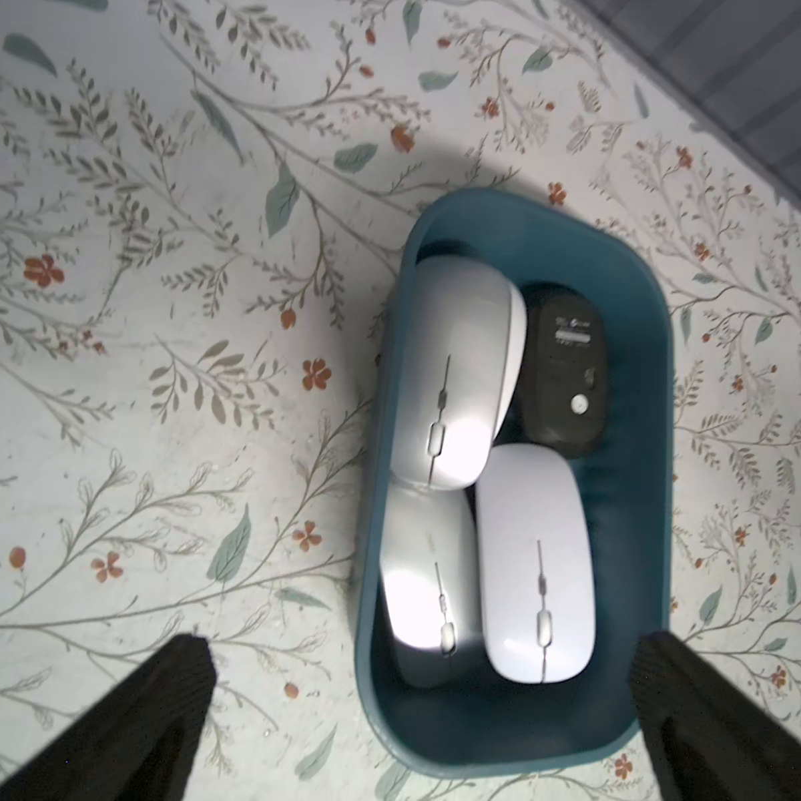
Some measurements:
(1) Compared to 10 cm, is the white mouse at x=534, y=541 wider?
Solution: nope
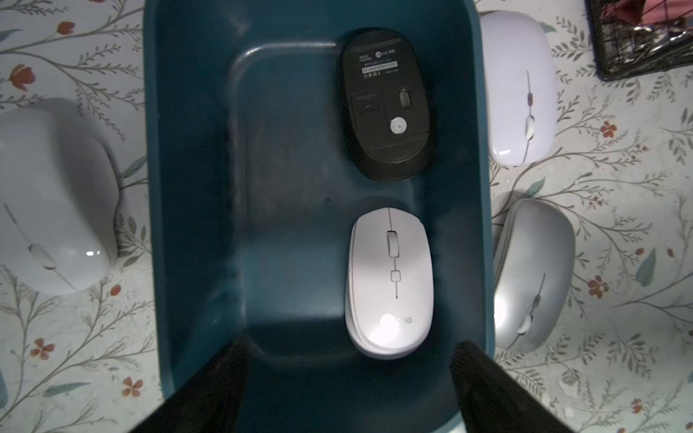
(2) Compared to 2 cm, is the black mouse at x=383, y=92 wider?
Solution: yep
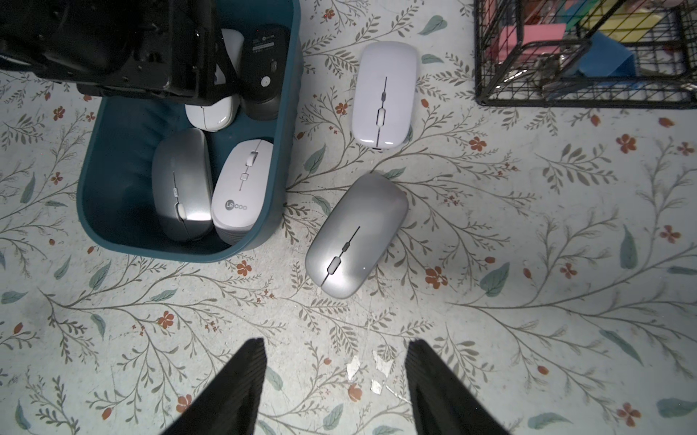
(3) Compared to 10 cm, is the grey mouse at x=364, y=221 wider?
Solution: nope
